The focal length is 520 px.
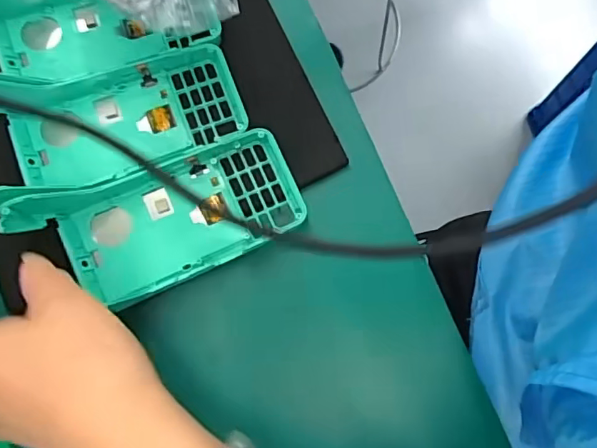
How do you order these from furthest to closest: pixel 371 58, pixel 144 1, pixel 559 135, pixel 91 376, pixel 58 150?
pixel 371 58 > pixel 58 150 > pixel 559 135 > pixel 144 1 > pixel 91 376

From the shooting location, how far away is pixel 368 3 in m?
1.253

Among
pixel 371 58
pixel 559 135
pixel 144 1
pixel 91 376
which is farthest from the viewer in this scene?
pixel 371 58

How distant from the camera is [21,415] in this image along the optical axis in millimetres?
222

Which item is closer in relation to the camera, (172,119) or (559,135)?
(559,135)

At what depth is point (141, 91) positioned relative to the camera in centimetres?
37.9

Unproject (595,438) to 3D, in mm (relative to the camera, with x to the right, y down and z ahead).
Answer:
(114, 82, 191)

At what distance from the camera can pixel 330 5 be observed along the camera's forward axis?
125.3cm

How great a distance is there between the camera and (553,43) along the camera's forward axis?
52.91 inches

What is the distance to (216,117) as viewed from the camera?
383mm

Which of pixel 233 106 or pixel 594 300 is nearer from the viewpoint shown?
pixel 594 300

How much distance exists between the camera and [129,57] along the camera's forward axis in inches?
15.12

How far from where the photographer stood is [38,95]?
0.360 m

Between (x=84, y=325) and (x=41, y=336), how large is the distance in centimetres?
1.7

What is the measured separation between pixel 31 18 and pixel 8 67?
0.040m

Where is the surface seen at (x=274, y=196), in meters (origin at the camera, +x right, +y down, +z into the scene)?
(-0.016, -0.020, 0.366)

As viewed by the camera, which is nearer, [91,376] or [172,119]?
[91,376]

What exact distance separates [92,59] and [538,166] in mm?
326

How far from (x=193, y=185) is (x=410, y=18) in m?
1.070

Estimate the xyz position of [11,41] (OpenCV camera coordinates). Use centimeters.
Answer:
(-20.8, -13.2, 39.0)

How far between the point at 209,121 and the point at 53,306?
18.8cm

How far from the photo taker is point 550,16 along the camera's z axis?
1.287 metres

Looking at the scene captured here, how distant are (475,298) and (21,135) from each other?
1.118 feet
